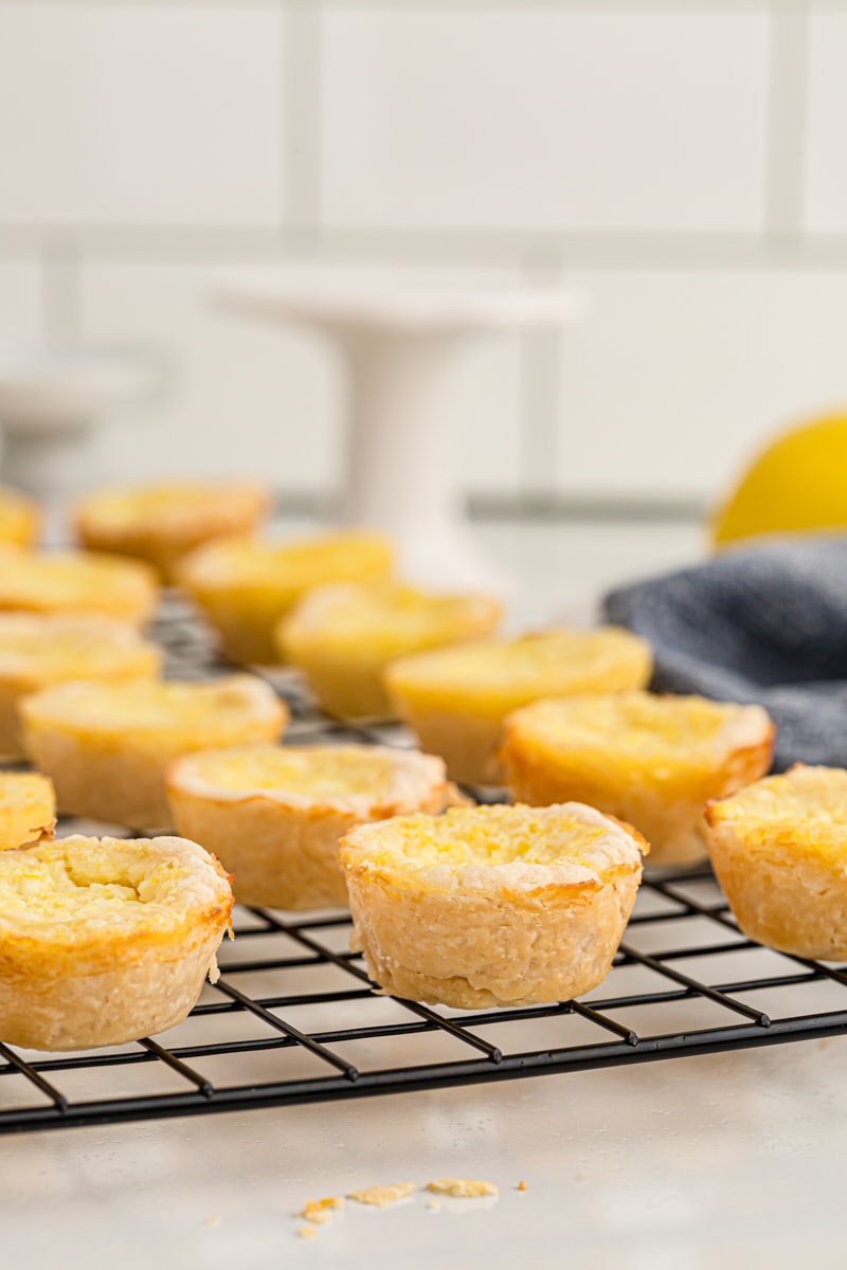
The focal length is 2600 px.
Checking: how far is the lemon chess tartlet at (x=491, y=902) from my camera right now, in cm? Somewhere near 46.1 cm.
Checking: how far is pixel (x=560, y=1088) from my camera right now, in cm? Somewhere near 46.1 cm.
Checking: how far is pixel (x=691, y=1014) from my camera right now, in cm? Somewhere near 47.6 cm.
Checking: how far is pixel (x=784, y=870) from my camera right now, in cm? Somewhere near 47.6 cm.
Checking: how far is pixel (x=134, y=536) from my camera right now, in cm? Somewhere near 68.4 cm.
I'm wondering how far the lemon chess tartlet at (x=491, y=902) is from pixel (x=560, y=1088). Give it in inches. It's about 1.4 in.
